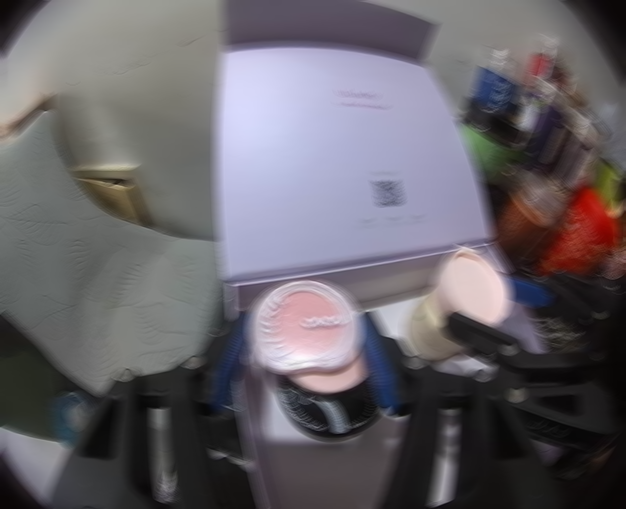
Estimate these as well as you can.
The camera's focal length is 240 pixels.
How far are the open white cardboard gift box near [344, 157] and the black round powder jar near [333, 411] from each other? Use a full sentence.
Going straight from the open white cardboard gift box near [344, 157] to the black round powder jar near [333, 411] covers 16.2 cm.

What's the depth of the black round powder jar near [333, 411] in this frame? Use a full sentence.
The black round powder jar near [333, 411] sits 11.5 cm from the camera.

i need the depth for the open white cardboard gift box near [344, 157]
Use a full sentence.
The photo places the open white cardboard gift box near [344, 157] at a depth of 15.6 cm.

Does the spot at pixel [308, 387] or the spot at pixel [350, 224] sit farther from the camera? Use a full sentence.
Depth comparison of the spot at pixel [308, 387] and the spot at pixel [350, 224]: the farther is the spot at pixel [350, 224].

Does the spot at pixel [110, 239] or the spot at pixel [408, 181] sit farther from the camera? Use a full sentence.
As for the spot at pixel [110, 239] and the spot at pixel [408, 181], the farther away is the spot at pixel [110, 239].

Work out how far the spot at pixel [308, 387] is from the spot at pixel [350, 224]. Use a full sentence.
The direct distance between the spot at pixel [308, 387] and the spot at pixel [350, 224] works out to 10.0 cm.

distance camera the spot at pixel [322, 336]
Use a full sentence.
Measured from the camera, the spot at pixel [322, 336] is 11.3 cm away.

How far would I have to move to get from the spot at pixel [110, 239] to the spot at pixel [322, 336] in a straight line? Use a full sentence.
The vector from the spot at pixel [110, 239] to the spot at pixel [322, 336] has a length of 65.4 cm.

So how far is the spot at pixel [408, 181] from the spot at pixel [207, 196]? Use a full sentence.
The distance separating the spot at pixel [408, 181] and the spot at pixel [207, 196] is roughly 46.9 cm.

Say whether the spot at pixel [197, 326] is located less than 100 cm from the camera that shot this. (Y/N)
Y.

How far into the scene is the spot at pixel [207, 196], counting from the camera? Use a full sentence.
Relative to the camera, the spot at pixel [207, 196] sits at a depth of 51.3 cm.

